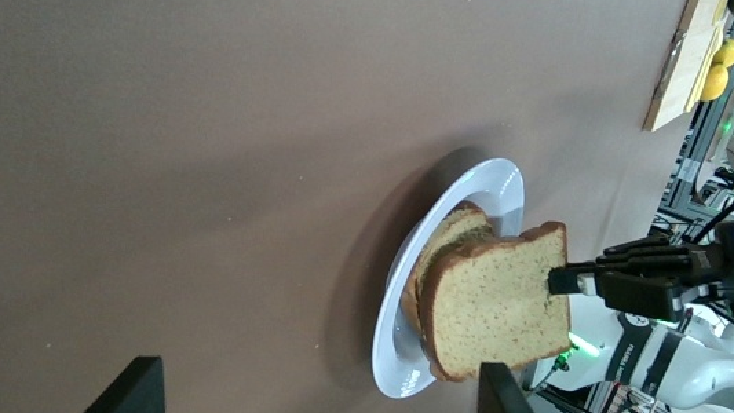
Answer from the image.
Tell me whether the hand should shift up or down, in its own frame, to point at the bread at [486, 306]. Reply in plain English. To aim directly at the bread at [486, 306], the end effector must shift, in its own frame, down.
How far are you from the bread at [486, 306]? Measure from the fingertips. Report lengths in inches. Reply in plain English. The Euclidean distance from the gripper fingertips to the bread at [486, 306] is 12.8 inches.
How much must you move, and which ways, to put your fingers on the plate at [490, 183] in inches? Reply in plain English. The arm brings its fingertips to the plate at [490, 183] by translating the gripper 4.7 inches right, 1.7 inches up and 10.9 inches forward.
